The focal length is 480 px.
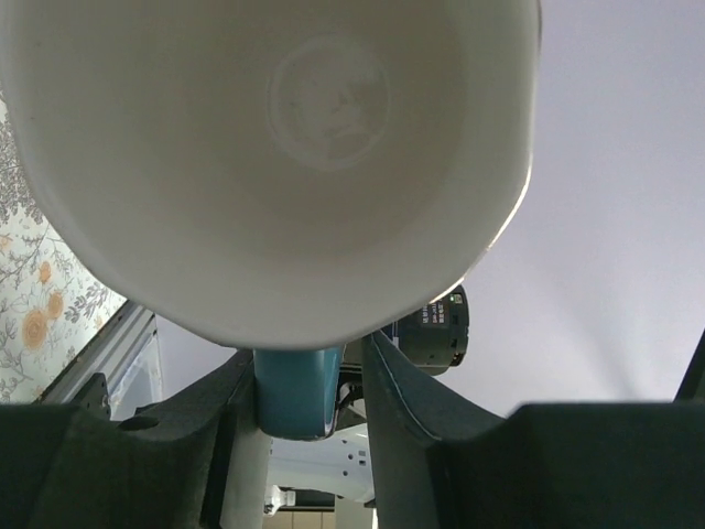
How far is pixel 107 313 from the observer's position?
1.926 feet

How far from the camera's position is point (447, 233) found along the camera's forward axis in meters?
0.086

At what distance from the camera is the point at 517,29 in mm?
77

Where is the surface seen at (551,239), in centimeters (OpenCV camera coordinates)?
(30.5, -3.8, 74.4)

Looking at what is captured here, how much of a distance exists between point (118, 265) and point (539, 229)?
2.416ft

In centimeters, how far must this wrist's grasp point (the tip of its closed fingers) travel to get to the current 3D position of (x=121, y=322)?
57.9

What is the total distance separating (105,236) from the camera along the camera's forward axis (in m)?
0.078

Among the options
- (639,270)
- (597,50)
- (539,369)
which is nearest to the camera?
(597,50)

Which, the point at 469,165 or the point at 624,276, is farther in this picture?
the point at 624,276

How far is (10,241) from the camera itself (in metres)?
0.392

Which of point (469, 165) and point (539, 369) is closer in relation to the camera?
point (469, 165)

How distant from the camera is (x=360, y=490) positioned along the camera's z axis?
49.4 cm

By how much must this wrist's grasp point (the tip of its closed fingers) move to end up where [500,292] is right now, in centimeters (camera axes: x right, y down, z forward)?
(24.6, 2.5, 62.3)

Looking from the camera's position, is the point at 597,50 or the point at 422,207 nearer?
the point at 422,207

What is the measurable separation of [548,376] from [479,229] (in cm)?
83.9

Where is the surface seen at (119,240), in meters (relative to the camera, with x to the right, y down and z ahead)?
(-0.040, -0.004, 0.079)

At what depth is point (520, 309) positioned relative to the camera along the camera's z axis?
0.785 m

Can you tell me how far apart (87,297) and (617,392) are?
86.3 centimetres

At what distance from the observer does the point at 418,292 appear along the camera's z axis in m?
0.087

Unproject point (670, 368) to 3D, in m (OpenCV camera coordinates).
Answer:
(0.550, 0.181, 0.841)

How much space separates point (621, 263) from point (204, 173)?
809mm

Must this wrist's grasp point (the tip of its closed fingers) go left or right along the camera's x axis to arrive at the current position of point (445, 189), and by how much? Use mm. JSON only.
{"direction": "right", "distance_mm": 27}

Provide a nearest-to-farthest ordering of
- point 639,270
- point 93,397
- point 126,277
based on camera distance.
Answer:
point 126,277 → point 93,397 → point 639,270

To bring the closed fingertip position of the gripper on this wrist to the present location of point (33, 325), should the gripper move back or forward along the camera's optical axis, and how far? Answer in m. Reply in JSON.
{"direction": "forward", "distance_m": 0.279}

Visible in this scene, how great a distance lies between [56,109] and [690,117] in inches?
32.27

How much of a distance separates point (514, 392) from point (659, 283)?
0.291m

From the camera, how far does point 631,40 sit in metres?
0.643
